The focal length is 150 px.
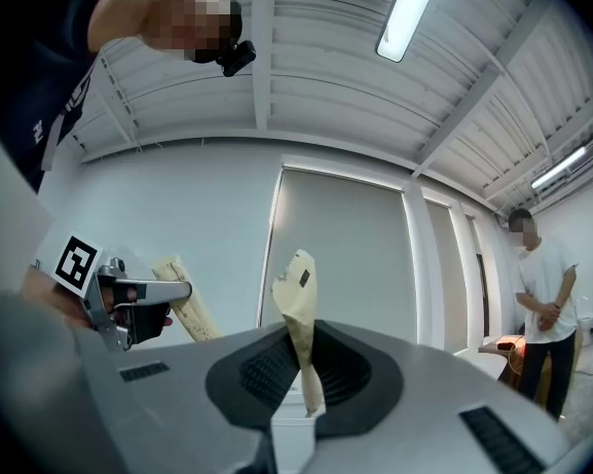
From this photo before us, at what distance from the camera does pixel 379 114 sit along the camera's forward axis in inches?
49.17

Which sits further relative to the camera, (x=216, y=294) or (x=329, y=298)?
(x=329, y=298)

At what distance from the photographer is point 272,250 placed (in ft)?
4.47

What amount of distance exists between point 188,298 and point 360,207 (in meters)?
1.73

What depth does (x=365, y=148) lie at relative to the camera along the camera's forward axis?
148.4cm

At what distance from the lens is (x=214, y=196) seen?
1.36m

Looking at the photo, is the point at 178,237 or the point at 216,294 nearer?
the point at 216,294

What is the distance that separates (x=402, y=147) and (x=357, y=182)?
765 mm

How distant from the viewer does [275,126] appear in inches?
57.38

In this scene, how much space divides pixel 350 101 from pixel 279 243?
1.57 meters

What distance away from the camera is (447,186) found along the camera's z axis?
1.74m

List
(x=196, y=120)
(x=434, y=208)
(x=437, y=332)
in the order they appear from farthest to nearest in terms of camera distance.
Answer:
(x=434, y=208), (x=196, y=120), (x=437, y=332)

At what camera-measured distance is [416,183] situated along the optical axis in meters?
1.65

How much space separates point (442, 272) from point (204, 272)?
2.59 metres

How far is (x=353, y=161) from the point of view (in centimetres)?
163.6

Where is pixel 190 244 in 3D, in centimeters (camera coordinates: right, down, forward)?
(-90.3, 5.6, 119.7)

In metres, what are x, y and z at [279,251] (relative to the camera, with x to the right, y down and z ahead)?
(-0.156, 0.127, 1.366)

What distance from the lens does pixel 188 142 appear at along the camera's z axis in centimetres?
159.2

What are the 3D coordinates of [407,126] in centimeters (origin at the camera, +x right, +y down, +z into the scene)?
(120.9, -125.0, 127.5)

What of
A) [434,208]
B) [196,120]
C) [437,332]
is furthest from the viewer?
[434,208]

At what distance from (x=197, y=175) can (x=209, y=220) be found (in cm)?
58.1

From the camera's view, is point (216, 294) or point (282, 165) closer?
point (216, 294)

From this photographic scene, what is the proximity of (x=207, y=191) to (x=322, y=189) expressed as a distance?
1.18 metres
